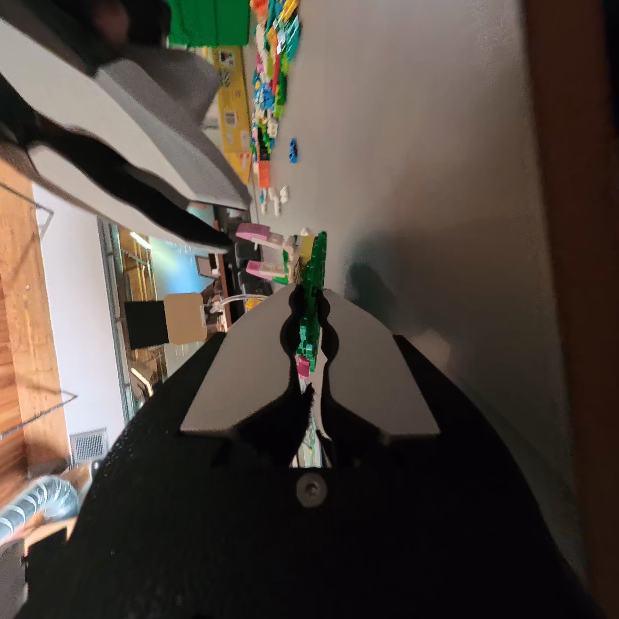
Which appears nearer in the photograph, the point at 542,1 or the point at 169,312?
the point at 542,1

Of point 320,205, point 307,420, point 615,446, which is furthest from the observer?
point 320,205

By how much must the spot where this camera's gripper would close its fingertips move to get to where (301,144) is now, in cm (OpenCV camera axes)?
(-0.8, -14.4, 9.9)

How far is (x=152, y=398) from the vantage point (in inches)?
2.80

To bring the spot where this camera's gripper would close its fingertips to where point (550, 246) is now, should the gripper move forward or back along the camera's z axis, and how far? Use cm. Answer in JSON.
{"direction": "back", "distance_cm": 7.9}

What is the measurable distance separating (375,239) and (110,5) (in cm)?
12.8

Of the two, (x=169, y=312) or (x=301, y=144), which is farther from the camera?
(x=169, y=312)

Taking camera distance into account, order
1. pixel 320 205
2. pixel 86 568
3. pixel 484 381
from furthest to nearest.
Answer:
pixel 320 205
pixel 484 381
pixel 86 568

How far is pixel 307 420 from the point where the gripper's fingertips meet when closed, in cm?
10.3

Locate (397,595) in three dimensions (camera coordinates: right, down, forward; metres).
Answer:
(0.013, 0.042, 0.038)

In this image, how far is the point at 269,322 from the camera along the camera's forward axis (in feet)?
0.33

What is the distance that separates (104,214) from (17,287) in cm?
460.9

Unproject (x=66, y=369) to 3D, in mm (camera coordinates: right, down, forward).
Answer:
(-3128, 771, 3349)

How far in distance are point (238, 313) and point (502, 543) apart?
1926 millimetres

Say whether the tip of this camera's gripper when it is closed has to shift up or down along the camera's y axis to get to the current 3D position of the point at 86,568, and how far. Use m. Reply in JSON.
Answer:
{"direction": "down", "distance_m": 0.051}

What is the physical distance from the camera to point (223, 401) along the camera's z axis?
0.07 meters

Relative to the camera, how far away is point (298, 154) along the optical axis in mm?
255

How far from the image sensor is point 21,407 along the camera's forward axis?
314.8 cm

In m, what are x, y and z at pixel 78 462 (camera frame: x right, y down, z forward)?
(-2.963, 1.965, 3.336)

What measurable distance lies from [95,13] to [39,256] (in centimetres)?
463.8

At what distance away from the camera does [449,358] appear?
101 millimetres

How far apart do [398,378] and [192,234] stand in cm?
11.6

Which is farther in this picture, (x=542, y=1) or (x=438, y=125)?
(x=438, y=125)

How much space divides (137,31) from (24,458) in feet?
16.18

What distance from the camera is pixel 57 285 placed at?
335.5cm

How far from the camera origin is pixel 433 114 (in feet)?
0.31

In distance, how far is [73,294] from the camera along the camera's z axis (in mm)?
3405
